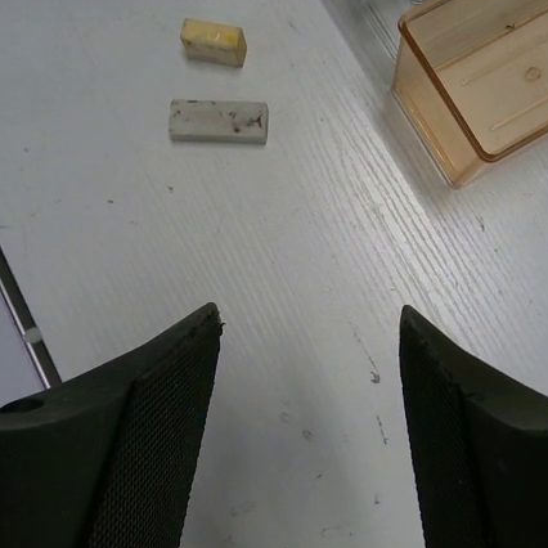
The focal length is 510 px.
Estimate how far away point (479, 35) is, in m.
0.295
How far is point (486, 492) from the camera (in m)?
0.067
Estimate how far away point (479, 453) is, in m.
0.071
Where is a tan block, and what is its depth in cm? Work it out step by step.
Location: (214, 41)
Endpoints: (181, 36), (245, 48)
Apparent span = sqrt((245 - 181)**2 + (48 - 36)**2) = 65 px
Physical span ~ 3.5 cm
Depth = focal length * physical span / apparent span = 510 * 3.5 / 65 = 27.5 cm
